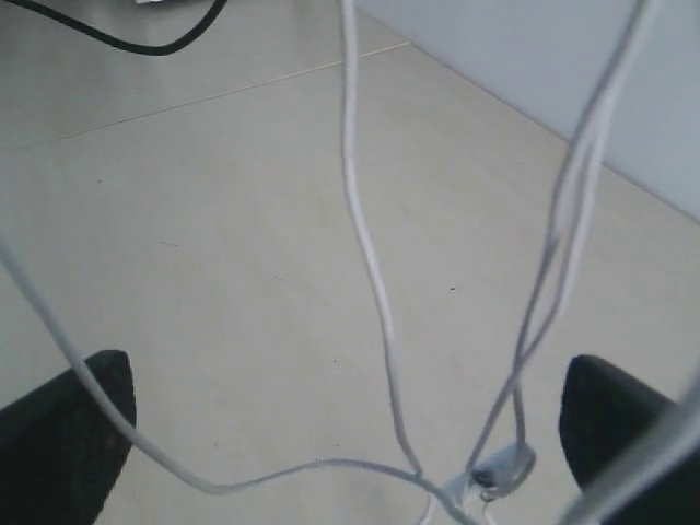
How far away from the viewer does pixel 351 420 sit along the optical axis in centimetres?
37.5

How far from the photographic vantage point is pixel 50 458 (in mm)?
89

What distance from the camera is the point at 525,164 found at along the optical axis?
60.8 centimetres

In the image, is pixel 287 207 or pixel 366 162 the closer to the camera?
pixel 287 207

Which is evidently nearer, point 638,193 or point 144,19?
point 638,193

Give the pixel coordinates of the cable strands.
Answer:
(372,275)

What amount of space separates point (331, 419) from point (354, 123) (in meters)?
0.423

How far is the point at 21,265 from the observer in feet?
1.646

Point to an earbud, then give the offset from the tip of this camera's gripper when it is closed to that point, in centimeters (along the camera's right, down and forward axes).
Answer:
(500,471), offset (9.7, 11.4, 22.4)

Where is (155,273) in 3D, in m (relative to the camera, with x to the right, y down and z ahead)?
(-0.175, 0.030, 0.493)

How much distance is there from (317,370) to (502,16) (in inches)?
19.42

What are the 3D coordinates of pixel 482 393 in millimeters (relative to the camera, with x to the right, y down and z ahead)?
(96, 109, 388)

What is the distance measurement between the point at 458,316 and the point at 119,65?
69.6 cm

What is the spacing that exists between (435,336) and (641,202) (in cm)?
27.6

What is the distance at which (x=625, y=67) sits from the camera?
526 mm

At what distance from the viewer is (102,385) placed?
0.104 m

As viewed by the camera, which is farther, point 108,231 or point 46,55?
point 46,55

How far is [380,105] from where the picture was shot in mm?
729

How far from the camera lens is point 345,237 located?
0.523 meters
